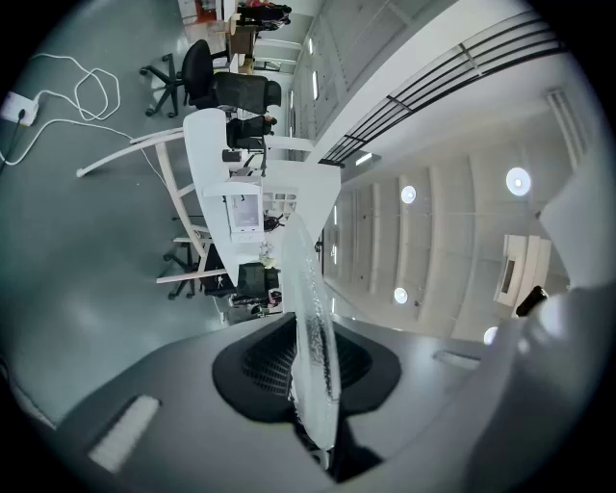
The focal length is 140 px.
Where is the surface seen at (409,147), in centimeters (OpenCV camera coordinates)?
(304.3, -284.2, 324.4)

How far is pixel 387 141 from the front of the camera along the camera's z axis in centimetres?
323.6

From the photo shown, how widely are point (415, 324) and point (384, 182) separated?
237.15 inches

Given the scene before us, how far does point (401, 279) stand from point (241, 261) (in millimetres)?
6106

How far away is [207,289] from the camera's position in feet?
4.147

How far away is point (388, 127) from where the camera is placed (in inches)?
102.42

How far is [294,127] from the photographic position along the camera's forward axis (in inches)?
212.15

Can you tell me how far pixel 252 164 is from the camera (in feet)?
9.324

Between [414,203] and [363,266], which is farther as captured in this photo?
[363,266]

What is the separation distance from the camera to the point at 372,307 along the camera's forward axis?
21.050 ft

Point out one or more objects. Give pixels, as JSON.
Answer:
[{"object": "plate", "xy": [313, 327]}]

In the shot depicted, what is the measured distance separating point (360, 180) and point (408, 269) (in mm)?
4395

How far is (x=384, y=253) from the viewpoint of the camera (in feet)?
19.754

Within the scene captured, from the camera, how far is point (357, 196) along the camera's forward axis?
24.222 feet

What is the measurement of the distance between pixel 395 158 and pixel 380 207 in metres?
2.469

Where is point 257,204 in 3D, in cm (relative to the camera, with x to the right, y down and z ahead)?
(-32.7, -28.0, 95.9)

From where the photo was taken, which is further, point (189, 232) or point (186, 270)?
point (186, 270)

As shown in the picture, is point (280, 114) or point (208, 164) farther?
point (280, 114)
